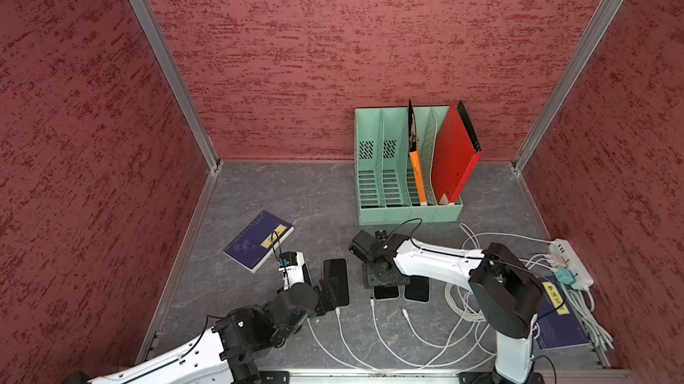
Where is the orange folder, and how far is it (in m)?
(412, 130), 0.900 m
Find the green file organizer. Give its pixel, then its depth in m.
(386, 188), 1.154 m
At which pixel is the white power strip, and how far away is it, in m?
(583, 280), 0.900 m
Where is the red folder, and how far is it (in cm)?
(453, 150), 99.7 cm
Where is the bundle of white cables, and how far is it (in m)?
(541, 265), 0.924 m
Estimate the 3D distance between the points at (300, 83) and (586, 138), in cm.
87.0
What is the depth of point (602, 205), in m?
0.870
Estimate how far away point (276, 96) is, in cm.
104.7
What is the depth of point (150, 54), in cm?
88.8
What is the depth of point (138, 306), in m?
0.847
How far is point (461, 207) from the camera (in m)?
1.011
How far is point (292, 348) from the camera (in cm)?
81.6
